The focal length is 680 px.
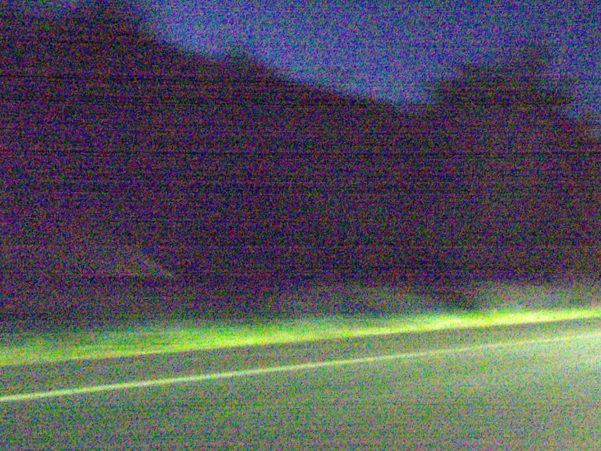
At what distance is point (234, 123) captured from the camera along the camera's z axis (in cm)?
2151

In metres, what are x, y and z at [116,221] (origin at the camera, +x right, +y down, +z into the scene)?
(-4.28, -0.09, 16.71)

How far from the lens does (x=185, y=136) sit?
19.2m

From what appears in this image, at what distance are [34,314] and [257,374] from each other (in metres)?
4.43

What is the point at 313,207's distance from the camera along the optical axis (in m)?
20.4

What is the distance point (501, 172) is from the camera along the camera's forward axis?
25856 mm

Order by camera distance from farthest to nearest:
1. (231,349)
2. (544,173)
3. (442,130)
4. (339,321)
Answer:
(544,173), (442,130), (339,321), (231,349)

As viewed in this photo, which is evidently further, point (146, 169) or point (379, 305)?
point (146, 169)

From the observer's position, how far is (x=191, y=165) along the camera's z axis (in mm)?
18350

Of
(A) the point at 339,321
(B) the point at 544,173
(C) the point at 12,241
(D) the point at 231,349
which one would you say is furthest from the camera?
(B) the point at 544,173

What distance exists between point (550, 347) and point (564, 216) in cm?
1968

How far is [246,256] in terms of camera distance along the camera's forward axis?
19.2 meters

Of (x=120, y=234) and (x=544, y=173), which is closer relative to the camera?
(x=120, y=234)

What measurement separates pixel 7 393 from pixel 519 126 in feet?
83.5

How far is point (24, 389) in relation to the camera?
8.51 metres

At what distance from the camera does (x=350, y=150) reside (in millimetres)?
24536

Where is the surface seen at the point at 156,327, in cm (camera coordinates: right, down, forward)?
(-259, 179, 1274)

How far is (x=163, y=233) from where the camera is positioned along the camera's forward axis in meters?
17.4

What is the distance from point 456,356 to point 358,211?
42.3 ft

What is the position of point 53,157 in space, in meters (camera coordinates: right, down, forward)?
(-6.03, -1.59, 17.79)

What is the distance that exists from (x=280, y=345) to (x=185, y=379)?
3883mm

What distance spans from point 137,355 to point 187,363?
148 centimetres
